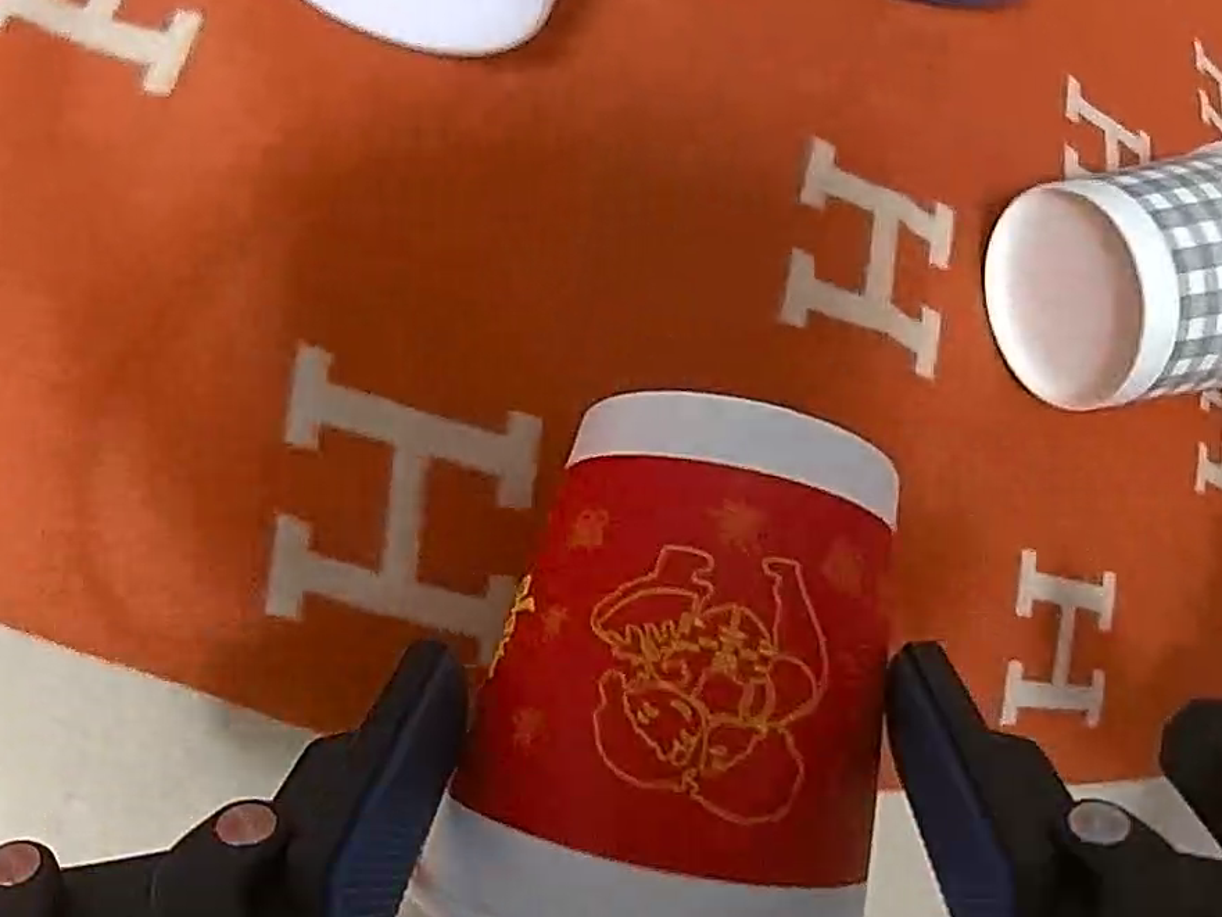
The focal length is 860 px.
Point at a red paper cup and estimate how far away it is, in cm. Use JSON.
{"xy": [660, 802], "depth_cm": 10.1}
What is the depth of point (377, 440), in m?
0.142
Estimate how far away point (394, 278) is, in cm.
14.5
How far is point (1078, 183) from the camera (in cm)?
17.7
